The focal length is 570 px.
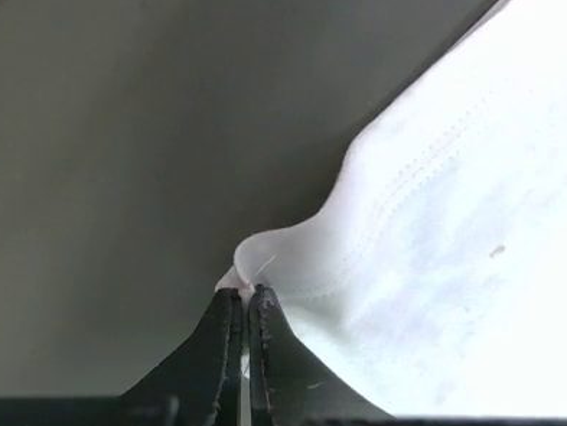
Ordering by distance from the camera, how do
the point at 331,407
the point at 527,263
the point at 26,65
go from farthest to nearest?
the point at 527,263 > the point at 26,65 > the point at 331,407

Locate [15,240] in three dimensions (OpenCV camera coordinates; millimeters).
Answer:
(-68, 7, 138)

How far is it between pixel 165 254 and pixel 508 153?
0.094m

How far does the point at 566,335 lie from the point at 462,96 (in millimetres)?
78

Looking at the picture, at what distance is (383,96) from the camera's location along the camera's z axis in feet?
0.473

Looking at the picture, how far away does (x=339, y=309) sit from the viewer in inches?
6.03

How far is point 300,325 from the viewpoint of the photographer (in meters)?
0.153

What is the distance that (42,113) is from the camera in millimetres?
133

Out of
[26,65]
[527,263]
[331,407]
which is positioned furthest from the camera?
[527,263]

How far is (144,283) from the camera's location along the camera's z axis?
0.146 meters

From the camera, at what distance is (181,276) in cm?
14.7

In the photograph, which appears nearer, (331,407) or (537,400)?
(331,407)

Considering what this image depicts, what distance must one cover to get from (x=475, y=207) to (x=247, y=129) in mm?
65

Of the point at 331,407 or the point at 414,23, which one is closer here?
the point at 331,407

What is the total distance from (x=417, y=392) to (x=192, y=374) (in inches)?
3.86

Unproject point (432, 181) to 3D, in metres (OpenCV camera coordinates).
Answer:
(0.039, -0.008, 0.151)

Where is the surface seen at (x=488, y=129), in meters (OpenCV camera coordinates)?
(0.053, -0.022, 0.150)

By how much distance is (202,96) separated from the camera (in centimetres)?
13.7

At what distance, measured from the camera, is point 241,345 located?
10.6cm

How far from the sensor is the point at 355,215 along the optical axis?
0.148 m

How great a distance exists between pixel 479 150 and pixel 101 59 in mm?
98

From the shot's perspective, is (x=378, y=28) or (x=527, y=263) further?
(x=527, y=263)

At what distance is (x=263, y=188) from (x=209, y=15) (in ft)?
0.144
